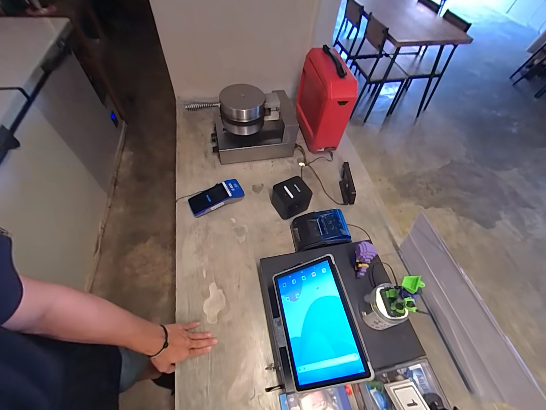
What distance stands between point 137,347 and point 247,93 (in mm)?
887

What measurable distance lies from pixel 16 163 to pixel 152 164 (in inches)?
40.90

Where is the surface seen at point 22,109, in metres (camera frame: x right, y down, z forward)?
(-1.080, -0.413, 1.052)

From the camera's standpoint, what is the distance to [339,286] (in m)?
0.533

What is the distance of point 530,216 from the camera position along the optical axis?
1931 millimetres

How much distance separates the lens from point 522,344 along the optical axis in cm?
142.3

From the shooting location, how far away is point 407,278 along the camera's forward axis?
51.5cm

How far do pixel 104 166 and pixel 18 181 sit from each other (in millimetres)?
961

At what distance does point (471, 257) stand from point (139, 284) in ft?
7.043

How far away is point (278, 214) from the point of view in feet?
3.073

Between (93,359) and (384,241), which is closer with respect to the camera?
(93,359)

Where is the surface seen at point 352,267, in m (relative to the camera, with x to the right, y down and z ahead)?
(0.240, 0.186, 0.732)

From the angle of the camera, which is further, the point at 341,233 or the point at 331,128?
the point at 331,128

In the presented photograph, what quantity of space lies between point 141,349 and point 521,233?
2.534 meters

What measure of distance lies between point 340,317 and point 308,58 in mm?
989

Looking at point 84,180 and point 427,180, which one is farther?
point 427,180

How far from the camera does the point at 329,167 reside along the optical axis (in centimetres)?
110.3

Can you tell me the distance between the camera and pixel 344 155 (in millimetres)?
1114

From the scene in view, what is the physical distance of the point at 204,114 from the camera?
3.981 ft

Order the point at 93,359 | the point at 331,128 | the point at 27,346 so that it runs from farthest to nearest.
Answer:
the point at 331,128 → the point at 93,359 → the point at 27,346

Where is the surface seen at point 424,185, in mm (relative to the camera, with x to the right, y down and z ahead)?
(1321, -168, 2132)

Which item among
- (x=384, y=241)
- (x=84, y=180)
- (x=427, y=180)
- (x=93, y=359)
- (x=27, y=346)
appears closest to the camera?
(x=27, y=346)

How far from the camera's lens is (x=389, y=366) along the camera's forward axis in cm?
59.8
